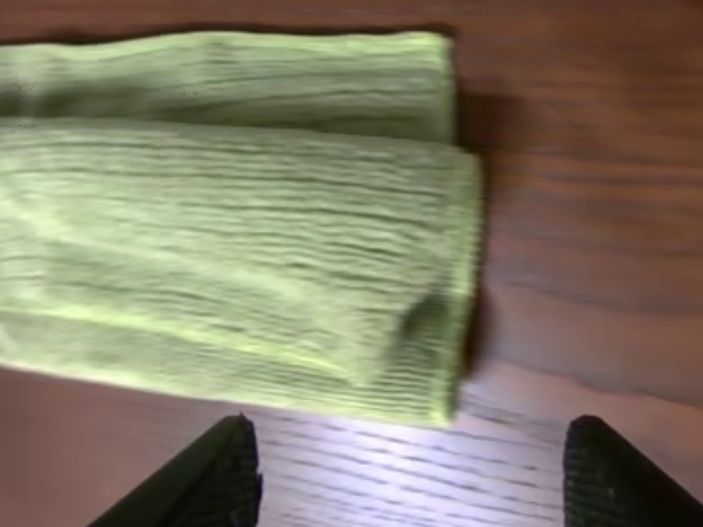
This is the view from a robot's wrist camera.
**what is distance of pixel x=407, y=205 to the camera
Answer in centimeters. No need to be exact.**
16 cm

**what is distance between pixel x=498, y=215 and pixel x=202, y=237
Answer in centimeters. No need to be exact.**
9 cm

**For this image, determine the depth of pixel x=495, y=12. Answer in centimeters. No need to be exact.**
17 cm

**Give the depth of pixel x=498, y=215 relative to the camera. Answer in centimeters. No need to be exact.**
19 cm

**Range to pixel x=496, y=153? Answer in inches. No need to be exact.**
7 in

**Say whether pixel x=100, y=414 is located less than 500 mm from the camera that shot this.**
yes

